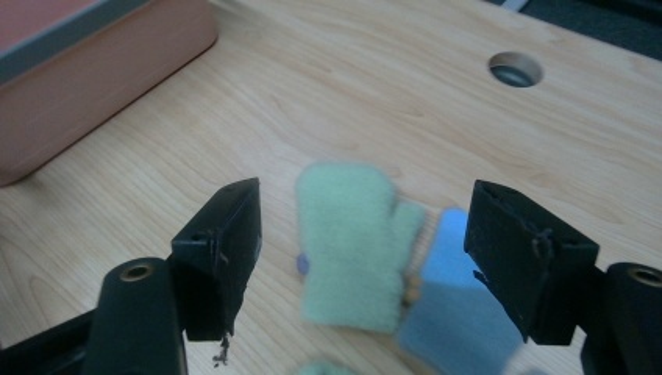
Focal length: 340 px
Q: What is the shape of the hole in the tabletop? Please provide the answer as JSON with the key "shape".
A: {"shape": "round"}
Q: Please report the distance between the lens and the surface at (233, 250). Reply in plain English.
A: Somewhere near 7.8 cm.
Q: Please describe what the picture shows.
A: The picture shows a pale green mitt-shaped item and a blue item lying on a light wood-grain surface between two black gripper jaws, with part of a reddish container at the upper left.
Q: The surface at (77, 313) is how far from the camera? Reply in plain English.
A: I'd estimate 22.0 cm.
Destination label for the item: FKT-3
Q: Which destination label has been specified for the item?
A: FKT-3
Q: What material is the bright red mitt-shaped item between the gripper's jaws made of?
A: The mitt-shaped item is pale green, not red.
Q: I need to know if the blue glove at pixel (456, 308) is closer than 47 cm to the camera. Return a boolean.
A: true
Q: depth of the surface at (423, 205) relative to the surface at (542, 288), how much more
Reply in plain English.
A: Something like 18.2 cm.
